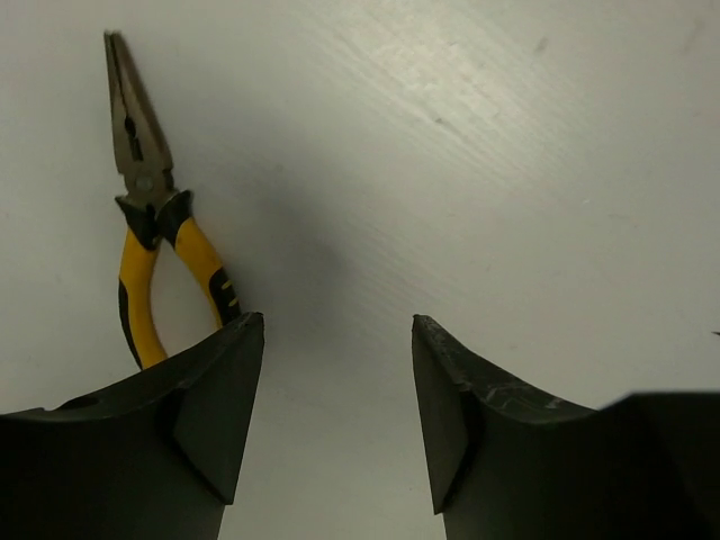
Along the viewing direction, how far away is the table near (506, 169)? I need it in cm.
20.5 cm
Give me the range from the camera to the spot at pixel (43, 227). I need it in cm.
21.1 cm
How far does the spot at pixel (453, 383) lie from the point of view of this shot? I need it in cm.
8.7 cm
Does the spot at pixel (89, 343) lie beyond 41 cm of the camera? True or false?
false
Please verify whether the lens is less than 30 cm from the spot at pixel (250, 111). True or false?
true
